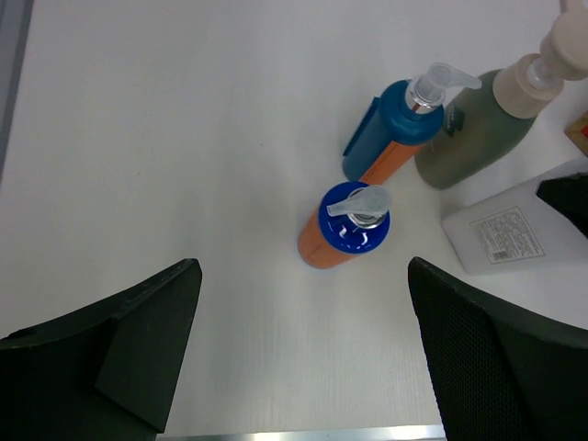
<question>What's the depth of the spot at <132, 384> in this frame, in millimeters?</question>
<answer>roughly 95 millimeters</answer>
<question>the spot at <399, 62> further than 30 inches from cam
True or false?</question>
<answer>false</answer>
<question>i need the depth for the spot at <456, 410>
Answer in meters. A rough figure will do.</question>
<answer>roughly 0.10 meters</answer>
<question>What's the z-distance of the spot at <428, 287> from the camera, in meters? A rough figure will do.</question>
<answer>roughly 0.12 meters</answer>
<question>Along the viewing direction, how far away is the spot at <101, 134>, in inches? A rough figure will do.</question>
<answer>roughly 15 inches</answer>
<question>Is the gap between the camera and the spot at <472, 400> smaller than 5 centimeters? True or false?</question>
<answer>false</answer>
